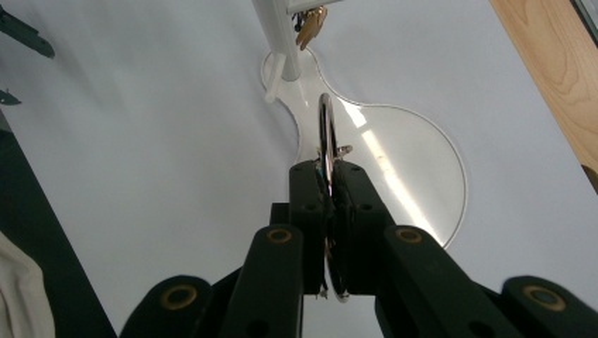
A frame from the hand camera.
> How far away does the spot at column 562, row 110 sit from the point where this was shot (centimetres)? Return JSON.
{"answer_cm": 31.1}
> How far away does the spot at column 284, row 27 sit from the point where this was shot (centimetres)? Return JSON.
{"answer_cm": 19.1}
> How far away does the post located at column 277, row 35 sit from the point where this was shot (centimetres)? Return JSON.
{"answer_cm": 20.1}
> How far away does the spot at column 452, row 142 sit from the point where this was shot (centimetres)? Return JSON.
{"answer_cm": 29.3}
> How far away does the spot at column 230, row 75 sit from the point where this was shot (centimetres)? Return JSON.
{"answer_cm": 31.6}
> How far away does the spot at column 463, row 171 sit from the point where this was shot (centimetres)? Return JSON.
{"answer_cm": 29.5}
